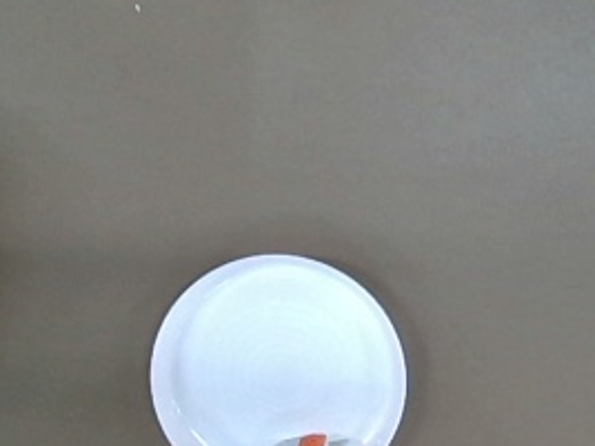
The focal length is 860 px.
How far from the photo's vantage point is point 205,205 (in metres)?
0.631

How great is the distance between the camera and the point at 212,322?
0.632 m

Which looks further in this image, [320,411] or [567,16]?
[320,411]

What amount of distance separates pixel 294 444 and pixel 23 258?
0.789 ft

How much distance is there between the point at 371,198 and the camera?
2.018 ft

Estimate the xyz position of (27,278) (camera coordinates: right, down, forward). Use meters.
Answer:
(-0.196, 0.042, 0.652)

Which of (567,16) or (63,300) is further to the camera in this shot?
(63,300)

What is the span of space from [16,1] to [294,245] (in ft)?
0.847

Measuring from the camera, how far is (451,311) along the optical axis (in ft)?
2.012

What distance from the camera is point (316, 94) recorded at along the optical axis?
615 millimetres

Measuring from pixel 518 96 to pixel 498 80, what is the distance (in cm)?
1.8

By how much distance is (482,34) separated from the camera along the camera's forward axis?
59.7 cm

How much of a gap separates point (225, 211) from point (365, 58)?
14.7 cm

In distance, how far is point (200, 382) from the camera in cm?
63.7

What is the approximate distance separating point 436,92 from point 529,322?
0.583 feet

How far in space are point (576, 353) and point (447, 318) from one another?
0.320ft

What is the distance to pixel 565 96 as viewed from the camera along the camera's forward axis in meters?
0.592

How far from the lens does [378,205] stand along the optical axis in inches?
24.21

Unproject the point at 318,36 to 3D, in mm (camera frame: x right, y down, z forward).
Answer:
(16, -129, 612)

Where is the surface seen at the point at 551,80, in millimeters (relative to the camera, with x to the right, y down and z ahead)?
(178, -99, 593)
